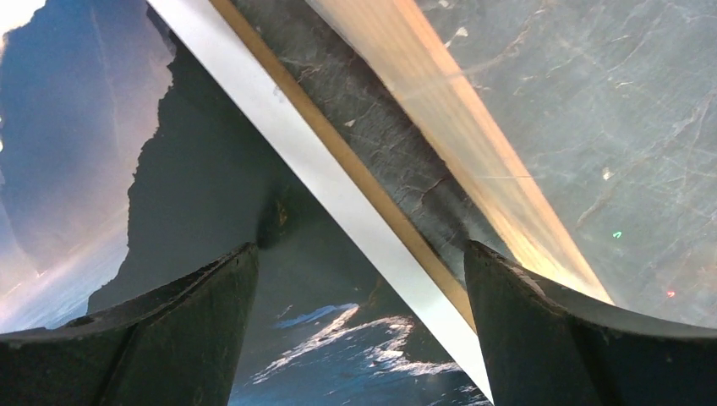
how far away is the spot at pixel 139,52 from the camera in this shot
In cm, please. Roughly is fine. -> 12cm or so.
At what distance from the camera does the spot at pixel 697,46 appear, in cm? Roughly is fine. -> It's about 11cm away.
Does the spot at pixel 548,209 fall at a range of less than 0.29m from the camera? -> Yes
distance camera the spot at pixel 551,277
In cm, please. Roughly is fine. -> 15cm.
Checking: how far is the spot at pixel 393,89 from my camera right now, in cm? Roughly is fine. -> 12cm, roughly.
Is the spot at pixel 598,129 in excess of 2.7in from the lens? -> Yes
